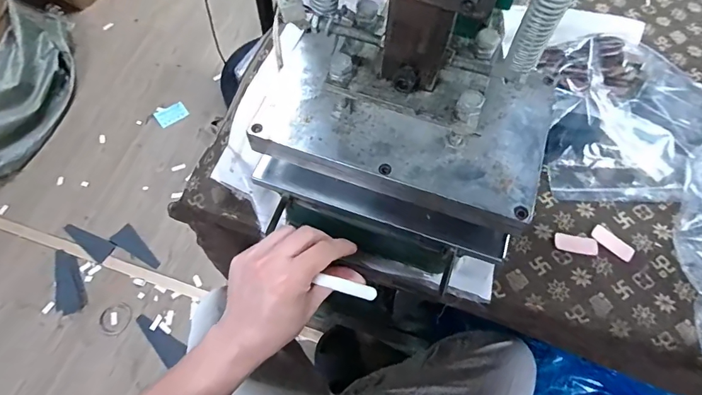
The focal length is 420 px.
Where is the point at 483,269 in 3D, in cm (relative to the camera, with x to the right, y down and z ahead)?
(15.4, 8.3, 49.1)

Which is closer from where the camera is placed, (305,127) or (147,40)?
(305,127)

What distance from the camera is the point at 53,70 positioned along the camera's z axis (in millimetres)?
1447

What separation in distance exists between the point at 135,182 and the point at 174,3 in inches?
30.73

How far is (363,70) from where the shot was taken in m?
0.391

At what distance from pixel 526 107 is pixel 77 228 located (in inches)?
52.87

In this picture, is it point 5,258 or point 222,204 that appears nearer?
point 222,204

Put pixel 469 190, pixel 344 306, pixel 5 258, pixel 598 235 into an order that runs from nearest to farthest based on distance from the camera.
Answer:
pixel 469 190
pixel 598 235
pixel 344 306
pixel 5 258

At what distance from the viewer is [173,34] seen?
1.620m

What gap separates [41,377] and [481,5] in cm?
136.2

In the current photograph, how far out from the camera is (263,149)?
1.435ft

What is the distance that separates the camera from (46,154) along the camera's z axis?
1405 mm

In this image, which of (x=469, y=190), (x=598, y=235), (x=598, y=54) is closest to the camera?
(x=469, y=190)

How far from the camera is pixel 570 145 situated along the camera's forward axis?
0.554 m

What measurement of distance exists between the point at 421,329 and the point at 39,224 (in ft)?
4.037

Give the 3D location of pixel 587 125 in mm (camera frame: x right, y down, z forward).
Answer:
(304, -93, 543)

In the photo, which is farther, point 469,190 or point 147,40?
point 147,40

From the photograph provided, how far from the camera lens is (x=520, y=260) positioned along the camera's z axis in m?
0.504

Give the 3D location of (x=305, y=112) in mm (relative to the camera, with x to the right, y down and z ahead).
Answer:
(-46, -86, 427)

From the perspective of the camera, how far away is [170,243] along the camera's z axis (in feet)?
4.150

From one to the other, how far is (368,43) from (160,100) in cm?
136.2

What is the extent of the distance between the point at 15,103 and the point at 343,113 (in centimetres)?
144.7

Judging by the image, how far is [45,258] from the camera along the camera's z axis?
124.5cm
